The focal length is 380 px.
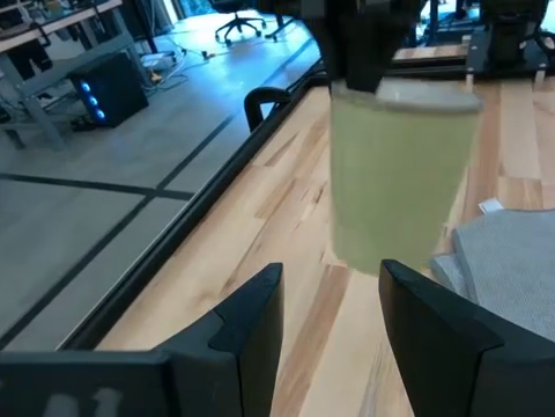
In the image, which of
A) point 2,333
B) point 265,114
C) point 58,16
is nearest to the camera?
point 265,114

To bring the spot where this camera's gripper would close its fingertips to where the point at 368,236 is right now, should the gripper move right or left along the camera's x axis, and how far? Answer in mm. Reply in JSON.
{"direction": "right", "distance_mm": 46}

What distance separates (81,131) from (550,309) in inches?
149.04

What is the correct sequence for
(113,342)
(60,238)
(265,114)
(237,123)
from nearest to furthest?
(113,342), (265,114), (60,238), (237,123)

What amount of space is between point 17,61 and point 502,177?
11.977 ft

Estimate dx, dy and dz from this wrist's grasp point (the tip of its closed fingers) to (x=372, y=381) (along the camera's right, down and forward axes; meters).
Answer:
(0.061, 0.118, 0.184)

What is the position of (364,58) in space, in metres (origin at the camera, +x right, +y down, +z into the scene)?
(0.057, -0.098, 0.243)

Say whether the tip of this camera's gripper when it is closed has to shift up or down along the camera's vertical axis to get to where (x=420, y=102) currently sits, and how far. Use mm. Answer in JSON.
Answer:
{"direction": "up", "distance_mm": 76}

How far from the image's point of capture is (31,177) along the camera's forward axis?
9.485 ft

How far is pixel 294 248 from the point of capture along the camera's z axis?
43.3 centimetres

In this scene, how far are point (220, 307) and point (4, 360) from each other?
4.3cm

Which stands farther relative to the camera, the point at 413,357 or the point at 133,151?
the point at 133,151

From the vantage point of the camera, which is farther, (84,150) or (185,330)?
(84,150)

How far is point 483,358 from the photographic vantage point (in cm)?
5.5

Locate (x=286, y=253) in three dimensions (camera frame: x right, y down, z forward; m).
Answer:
(0.010, 0.051, 0.429)

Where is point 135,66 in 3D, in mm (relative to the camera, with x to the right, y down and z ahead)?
(-1263, -1267, 3408)

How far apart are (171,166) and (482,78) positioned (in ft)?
7.114

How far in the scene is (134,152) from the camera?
111.45 inches

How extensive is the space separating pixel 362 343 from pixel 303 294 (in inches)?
3.13

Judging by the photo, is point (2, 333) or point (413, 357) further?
point (2, 333)

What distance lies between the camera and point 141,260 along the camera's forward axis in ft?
1.507

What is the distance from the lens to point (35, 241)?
2199 mm

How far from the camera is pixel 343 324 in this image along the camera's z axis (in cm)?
33.9

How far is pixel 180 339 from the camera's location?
0.063m

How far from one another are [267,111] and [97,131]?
9.947 ft

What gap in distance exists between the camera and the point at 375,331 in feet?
1.070

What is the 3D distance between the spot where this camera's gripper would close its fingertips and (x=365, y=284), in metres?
0.275
